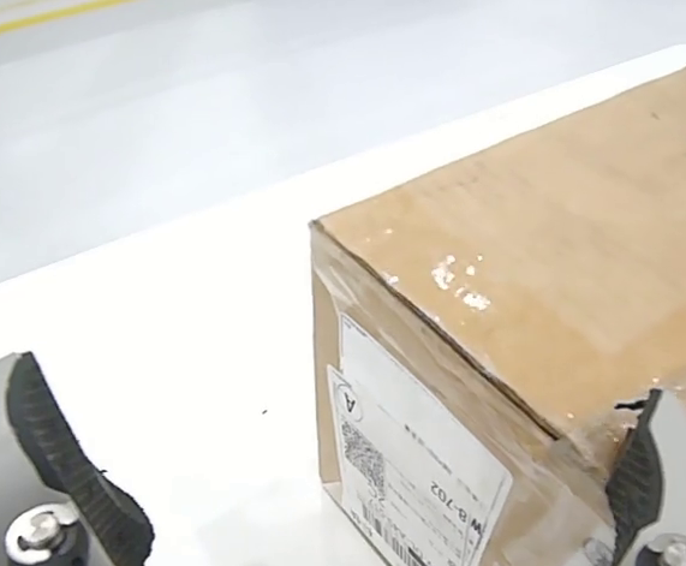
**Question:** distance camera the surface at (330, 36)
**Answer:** 92.3in

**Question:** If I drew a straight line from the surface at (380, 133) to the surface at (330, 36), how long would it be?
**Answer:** 28.0in

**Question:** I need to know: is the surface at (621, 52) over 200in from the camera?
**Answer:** nope

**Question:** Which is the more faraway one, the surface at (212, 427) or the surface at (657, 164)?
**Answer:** the surface at (212, 427)

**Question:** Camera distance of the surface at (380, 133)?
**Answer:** 72.6in

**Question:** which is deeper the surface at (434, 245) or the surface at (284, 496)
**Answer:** the surface at (284, 496)

